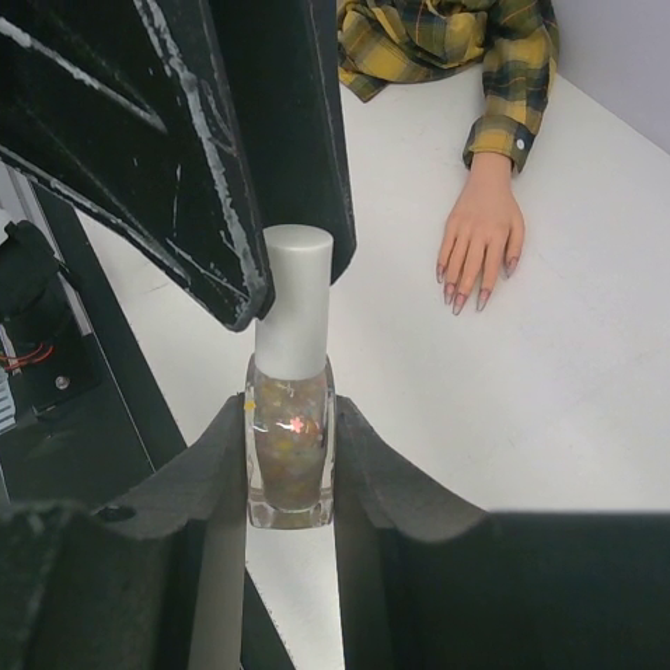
1. If fog creeps into the image from the bottom edge, which of the polish bottle at (290, 456) or the nails at (459, 303) is swallowed first?
A: the nails
B: the polish bottle
B: the polish bottle
2. If the nails at (459, 303) were shoved sideways into the polish bottle at (290, 456), which side of the nails at (459, 303) would take the hit, right or left, as the camera sees it?
A: left
B: right
A: left
3. If depth is the z coordinate along the optical axis, pointing away from the lens, is the depth of the polish bottle at (290, 456) higher than that of the nails at (459, 303)?
A: no
B: yes
A: no
4. Reading this photo right to left, which comes first, the nails at (459, 303) or the polish bottle at (290, 456)?
A: the polish bottle
B: the nails
B: the nails
